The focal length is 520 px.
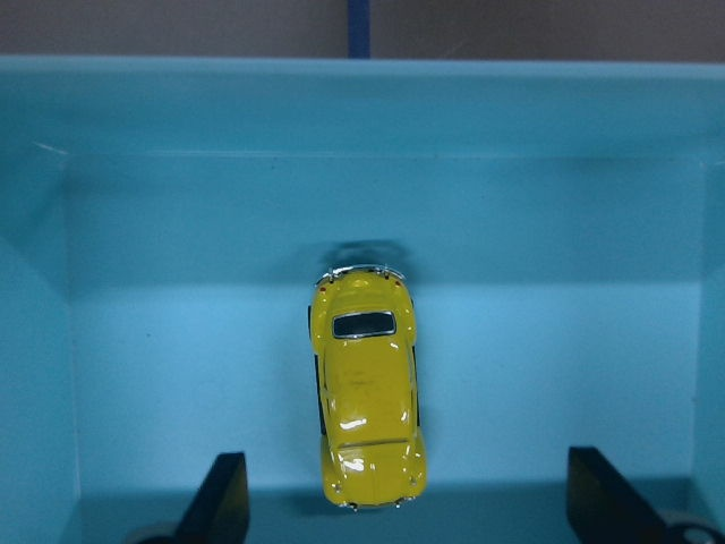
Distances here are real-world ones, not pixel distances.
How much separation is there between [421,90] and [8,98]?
0.406 feet

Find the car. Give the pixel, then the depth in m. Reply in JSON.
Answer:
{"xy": [364, 418], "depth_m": 0.210}

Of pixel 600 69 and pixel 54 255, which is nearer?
pixel 600 69

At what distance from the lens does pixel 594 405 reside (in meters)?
0.248

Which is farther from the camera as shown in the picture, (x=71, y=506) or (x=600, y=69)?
(x=71, y=506)

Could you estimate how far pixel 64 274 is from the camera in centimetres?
23.3

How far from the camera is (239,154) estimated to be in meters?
0.230

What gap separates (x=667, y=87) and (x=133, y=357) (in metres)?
0.232

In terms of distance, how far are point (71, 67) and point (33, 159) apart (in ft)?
0.319

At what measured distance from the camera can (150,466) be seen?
9.53 inches

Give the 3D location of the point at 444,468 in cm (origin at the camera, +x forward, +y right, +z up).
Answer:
(24.7, 3.6, -9.5)

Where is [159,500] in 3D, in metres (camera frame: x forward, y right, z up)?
(0.243, -0.098, -0.108)

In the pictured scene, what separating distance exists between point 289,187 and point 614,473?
6.52 inches

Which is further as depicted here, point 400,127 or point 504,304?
point 504,304

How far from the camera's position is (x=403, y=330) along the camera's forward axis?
0.700ft

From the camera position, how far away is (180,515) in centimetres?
24.4

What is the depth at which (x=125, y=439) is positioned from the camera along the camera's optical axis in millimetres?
241

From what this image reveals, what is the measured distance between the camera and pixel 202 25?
0.756ft
